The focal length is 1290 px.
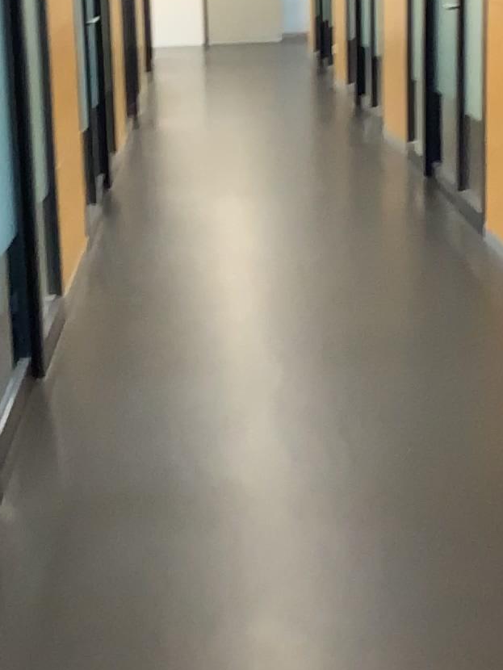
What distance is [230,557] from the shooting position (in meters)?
3.01

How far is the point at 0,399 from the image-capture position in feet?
12.6

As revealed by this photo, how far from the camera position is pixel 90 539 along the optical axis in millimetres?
3115

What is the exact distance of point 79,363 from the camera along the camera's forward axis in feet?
14.2

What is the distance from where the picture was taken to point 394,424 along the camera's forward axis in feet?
12.3

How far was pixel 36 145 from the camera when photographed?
4.39m

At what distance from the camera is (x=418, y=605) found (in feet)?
9.17

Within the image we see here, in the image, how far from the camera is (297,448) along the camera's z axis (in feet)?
11.8

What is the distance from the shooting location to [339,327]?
4635 mm
